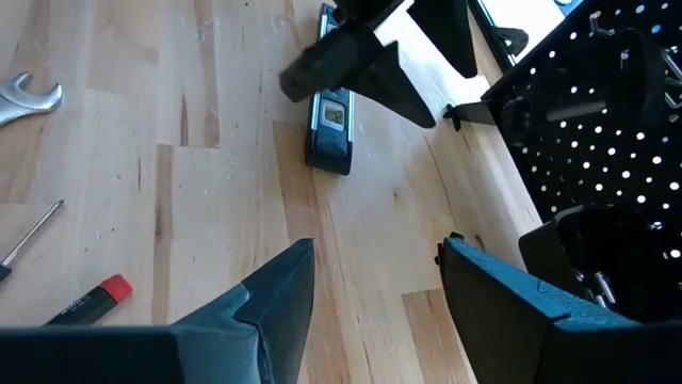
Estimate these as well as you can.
What lateral offset separates the black-handled screwdriver from the gripper's fingertips? -> Left 18.6 centimetres
In its own camera frame, must the tool tip rise or drop to point straight at the black-handled screwdriver? -> Down
Determine if the end effector, advanced 8 centimetres along its pointing direction, would still be short of the black-handled screwdriver. True or false? -> False
What forward distance along the gripper's pointing direction separates the fingertips from the peg board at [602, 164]? -> 22.5 centimetres
